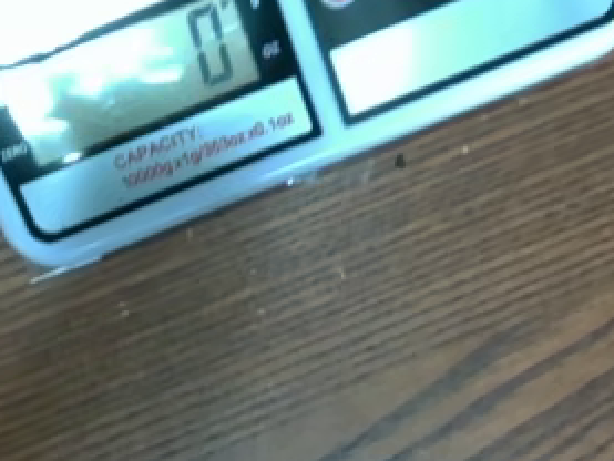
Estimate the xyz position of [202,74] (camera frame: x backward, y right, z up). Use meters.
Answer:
(-0.156, -0.023, 0.033)

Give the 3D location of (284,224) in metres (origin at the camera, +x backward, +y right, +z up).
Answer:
(-0.178, -0.006, 0.001)

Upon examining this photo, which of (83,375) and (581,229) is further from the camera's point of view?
(581,229)

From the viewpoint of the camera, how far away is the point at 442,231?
186mm

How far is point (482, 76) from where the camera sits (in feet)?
0.56

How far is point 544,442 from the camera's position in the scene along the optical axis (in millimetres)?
194

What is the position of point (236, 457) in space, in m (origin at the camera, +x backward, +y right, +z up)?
(-0.178, -0.018, -0.057)

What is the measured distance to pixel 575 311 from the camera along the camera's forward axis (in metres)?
0.19

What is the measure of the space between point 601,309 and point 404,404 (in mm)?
56

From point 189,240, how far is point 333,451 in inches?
2.56

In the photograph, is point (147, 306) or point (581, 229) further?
point (581, 229)

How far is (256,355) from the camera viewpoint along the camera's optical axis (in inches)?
7.01

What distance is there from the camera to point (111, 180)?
154 millimetres

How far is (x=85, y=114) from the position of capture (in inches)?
5.94

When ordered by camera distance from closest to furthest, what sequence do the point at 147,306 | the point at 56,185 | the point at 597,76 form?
the point at 56,185 → the point at 147,306 → the point at 597,76

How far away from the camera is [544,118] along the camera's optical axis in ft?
0.62

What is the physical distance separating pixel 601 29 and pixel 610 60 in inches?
0.76

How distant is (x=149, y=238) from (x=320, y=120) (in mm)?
49

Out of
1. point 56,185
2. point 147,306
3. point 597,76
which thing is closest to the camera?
point 56,185

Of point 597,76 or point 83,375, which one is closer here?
point 83,375

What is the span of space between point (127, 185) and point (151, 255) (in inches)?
0.92

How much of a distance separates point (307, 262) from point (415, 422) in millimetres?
50

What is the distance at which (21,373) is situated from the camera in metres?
0.17
